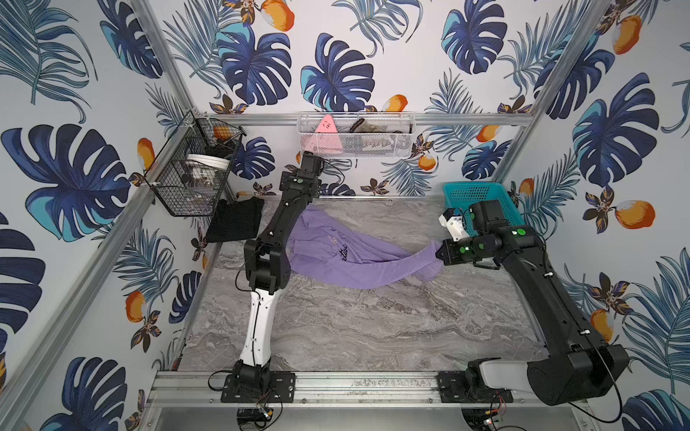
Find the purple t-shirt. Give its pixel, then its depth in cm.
(328, 249), 105.1 cm
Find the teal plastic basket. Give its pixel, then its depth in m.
(461, 196), 1.187 m
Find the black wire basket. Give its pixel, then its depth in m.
(188, 178), 0.945 m
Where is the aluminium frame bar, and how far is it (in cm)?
(362, 119), 91.8 cm
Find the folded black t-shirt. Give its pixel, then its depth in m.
(243, 215), 1.139 m
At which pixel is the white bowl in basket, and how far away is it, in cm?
(213, 163), 81.4 cm
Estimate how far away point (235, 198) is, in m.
1.260
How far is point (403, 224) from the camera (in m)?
1.150
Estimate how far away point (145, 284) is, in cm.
73.7
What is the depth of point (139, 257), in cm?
71.9
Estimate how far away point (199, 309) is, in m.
0.919
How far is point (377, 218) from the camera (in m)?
1.173
